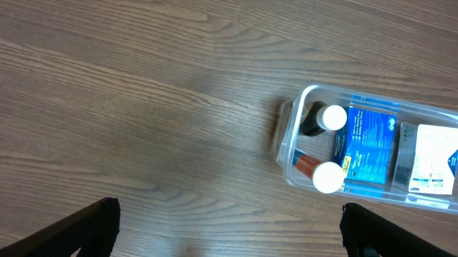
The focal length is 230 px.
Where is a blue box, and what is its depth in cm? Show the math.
Pixel: (365, 136)
Edges: (357, 180), (369, 111)
Span in pixels = sqrt((369 - 357)**2 + (180 - 111)**2) = 70 px
True span ~ 10.9 cm
Distance from the camera = focal length * true span / span in pixels = 230 * 10.9 / 70 = 35.8 cm
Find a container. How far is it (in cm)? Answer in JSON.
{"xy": [416, 113], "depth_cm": 32.0}
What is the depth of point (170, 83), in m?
0.361
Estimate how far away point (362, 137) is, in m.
0.355
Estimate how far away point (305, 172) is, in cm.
27.8
